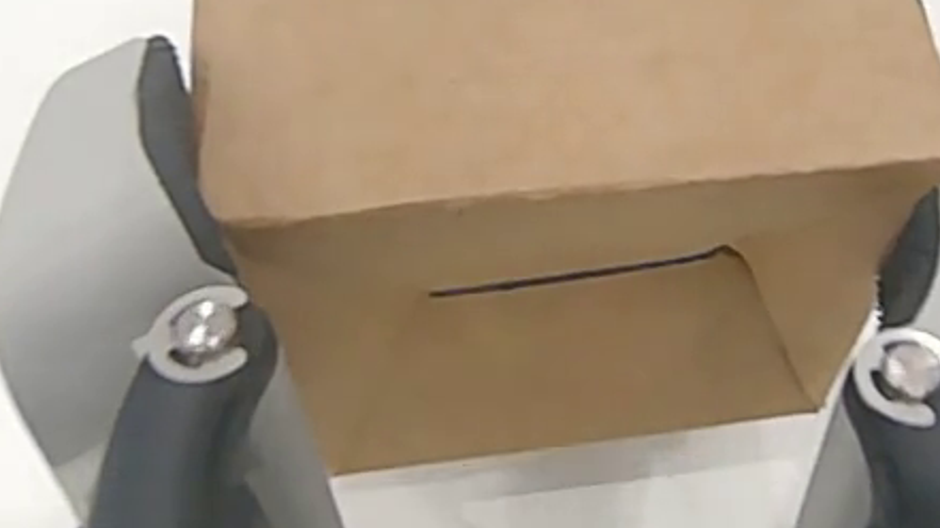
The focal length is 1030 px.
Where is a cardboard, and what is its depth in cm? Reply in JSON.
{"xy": [580, 109], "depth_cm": 10.2}
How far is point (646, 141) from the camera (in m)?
0.101
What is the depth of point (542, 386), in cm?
14.6
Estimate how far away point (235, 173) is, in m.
0.098
